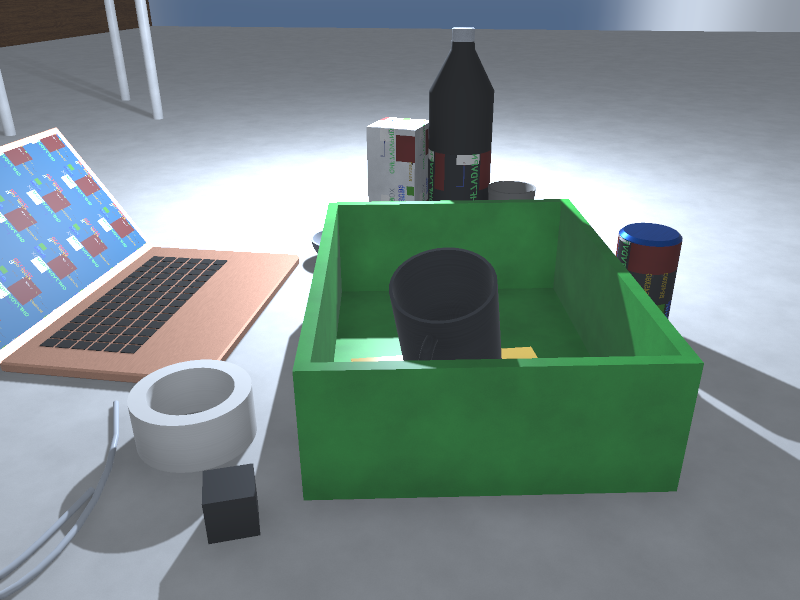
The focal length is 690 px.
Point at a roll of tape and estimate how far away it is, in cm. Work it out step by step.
Location: (197, 431)
Edge pixels: (132, 428), (253, 404)
Size in pixels = √((253 − 132)² + (428 − 404)²) = 123 px
Actual size ≈ 10.1 cm
Depth = focal length × actual size ÷ size in pixels = 690 × 10.1 ÷ 123 = 56.7 cm
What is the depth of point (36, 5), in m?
4.090
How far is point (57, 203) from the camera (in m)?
0.900
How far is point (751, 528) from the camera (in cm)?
51.9
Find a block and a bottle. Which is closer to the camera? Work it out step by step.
Block: at (230, 503), depth ≈ 49.8 cm
Bottle: at (460, 124), depth ≈ 91.0 cm
Compare the depths: 49.8 < 91.0
Answer: block
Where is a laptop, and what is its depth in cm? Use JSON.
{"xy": [109, 278], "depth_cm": 91.7}
